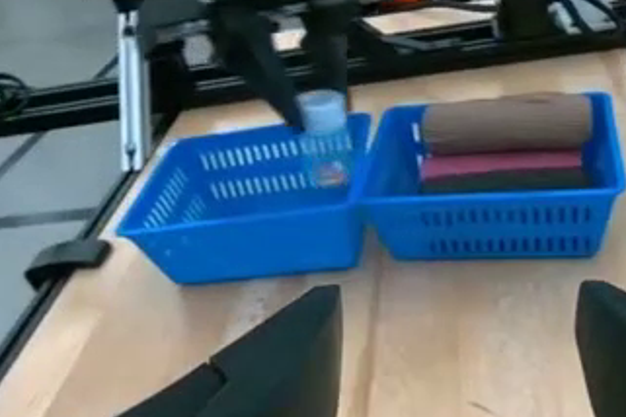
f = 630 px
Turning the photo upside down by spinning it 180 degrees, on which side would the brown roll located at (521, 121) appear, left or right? Left.
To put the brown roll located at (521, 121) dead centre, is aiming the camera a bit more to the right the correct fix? Yes.
